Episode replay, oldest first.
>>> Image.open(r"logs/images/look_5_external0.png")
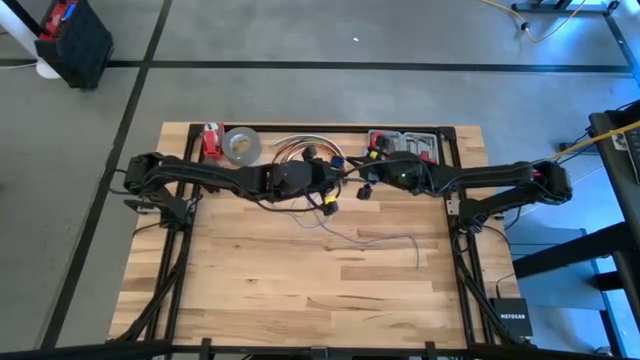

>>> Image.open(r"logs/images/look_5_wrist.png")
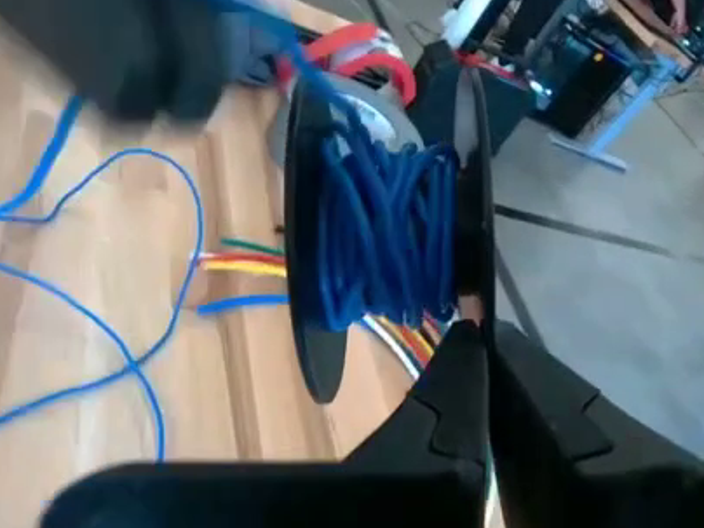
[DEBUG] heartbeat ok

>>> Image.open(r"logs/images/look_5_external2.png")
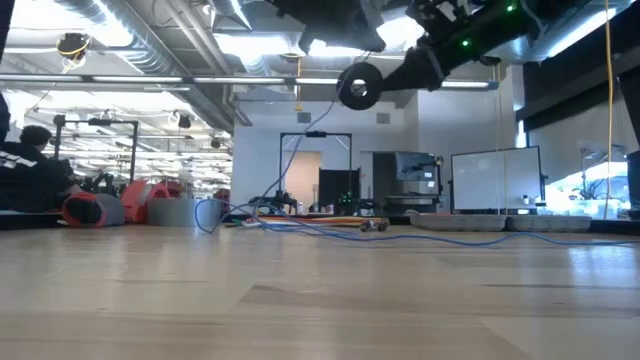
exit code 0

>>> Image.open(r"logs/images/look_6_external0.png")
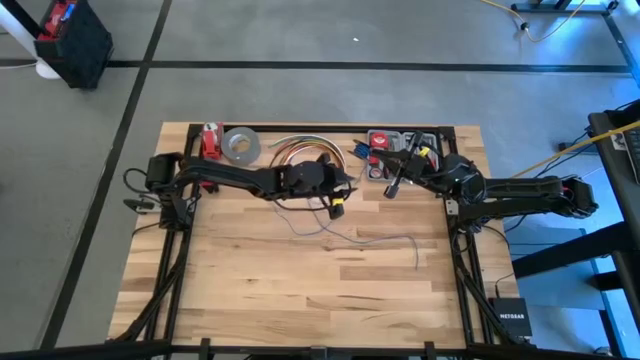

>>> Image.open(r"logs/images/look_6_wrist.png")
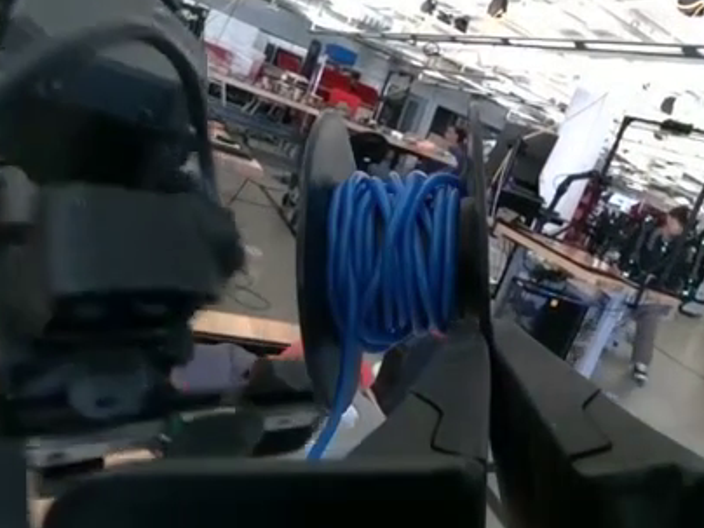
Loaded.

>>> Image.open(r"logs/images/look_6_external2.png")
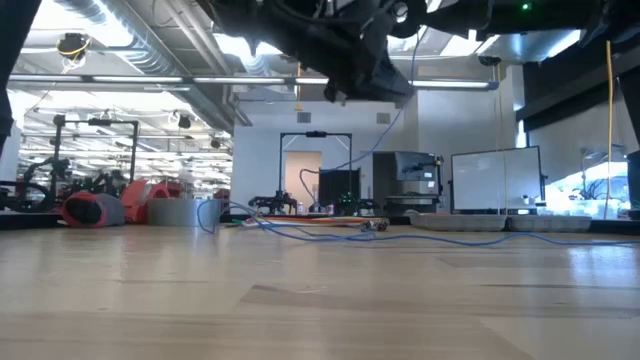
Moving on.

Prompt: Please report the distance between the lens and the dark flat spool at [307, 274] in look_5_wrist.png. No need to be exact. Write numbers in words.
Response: One hundred fifteen millimetres

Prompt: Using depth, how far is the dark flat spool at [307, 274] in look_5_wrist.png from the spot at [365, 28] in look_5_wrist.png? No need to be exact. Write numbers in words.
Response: Five hundred five millimetres

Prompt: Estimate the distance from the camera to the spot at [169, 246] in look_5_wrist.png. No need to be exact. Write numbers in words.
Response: Three hundred eighty-seven millimetres

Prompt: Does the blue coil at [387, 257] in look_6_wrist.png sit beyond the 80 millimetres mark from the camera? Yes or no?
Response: Yes

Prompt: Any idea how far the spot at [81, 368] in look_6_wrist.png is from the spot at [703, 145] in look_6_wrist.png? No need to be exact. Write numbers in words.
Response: Four thousand seventy-one millimetres

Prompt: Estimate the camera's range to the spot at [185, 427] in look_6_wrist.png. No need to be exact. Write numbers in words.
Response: Two hundred millimetres

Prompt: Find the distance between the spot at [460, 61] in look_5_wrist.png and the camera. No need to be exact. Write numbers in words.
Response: Two thousand ninety-six millimetres

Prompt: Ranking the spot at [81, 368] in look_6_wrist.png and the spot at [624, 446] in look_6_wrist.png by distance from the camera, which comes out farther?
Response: The spot at [81, 368] in look_6_wrist.png

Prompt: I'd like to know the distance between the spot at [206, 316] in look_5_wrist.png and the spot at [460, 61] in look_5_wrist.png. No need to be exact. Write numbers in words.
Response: One thousand nine hundred seventy-eight millimetres

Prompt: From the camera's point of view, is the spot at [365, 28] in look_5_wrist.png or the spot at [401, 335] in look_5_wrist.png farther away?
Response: The spot at [365, 28] in look_5_wrist.png

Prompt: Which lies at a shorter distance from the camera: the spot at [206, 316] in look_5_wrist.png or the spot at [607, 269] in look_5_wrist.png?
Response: The spot at [206, 316] in look_5_wrist.png

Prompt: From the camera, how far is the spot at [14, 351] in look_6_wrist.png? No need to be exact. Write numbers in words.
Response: One hundred eighty-four millimetres

